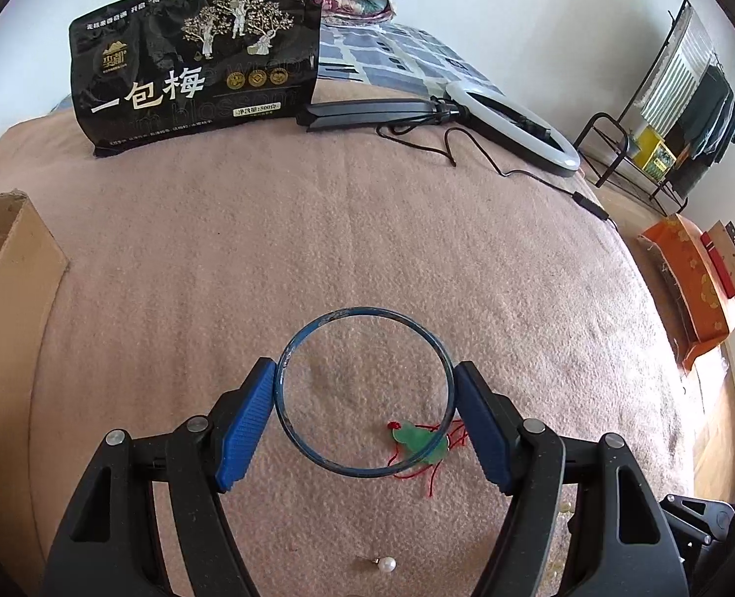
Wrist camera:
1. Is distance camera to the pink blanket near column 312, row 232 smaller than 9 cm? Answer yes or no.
no
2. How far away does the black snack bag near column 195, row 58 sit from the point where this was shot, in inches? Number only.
6.5
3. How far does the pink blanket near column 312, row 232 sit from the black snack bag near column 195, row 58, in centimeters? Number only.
19.5
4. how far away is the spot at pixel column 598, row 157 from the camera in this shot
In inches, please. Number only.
59.8
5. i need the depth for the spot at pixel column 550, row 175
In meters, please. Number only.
0.340
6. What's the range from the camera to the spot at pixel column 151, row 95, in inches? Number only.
6.6
